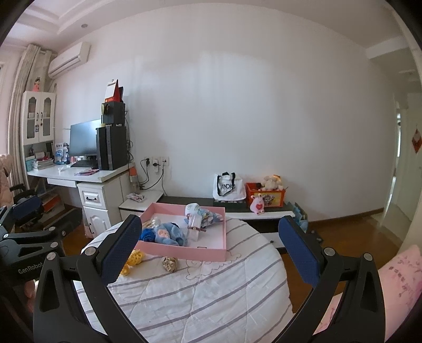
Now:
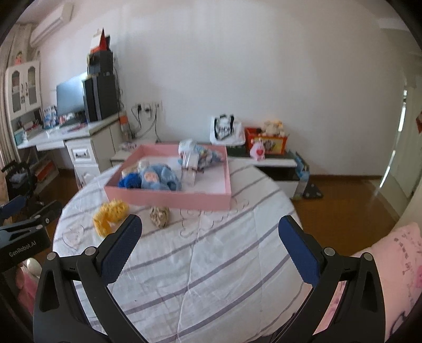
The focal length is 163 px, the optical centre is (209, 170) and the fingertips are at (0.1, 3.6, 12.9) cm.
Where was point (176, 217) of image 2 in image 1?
[183, 265]
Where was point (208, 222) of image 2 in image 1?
[207, 270]
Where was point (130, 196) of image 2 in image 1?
[146, 247]
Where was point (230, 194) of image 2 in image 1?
[225, 249]
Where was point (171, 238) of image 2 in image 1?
[179, 280]
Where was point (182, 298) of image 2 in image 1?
[186, 321]
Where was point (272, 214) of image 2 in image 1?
[259, 263]
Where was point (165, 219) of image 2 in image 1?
[174, 266]
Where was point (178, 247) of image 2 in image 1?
[184, 287]
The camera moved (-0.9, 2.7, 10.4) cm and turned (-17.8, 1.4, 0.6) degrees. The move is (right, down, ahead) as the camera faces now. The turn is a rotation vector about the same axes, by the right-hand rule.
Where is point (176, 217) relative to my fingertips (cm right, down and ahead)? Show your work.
In image 1: (183, 265)
Lens distortion: too large to triangulate
Depth ≈ 31.4 cm
Right of the camera ≈ -6.7 cm
Down from the camera ≈ 9.6 cm
From the fingertips = (right, down, depth) - fingertips = (-6.7, 9.6, 31.4) - (0.1, 3.6, 12.9) = (-6.8, 6.0, 18.5) cm
Between the fingers? no
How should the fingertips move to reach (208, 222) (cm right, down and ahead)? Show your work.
In image 1: (207, 270)
Lens distortion: too large to triangulate
Depth ≈ 30.4 cm
Right of the camera ≈ -0.3 cm
Down from the camera ≈ 10.2 cm
From the fingertips = (right, down, depth) - fingertips = (-0.3, 10.2, 30.4) - (0.1, 3.6, 12.9) = (-0.4, 6.6, 17.5) cm
Between the fingers? no
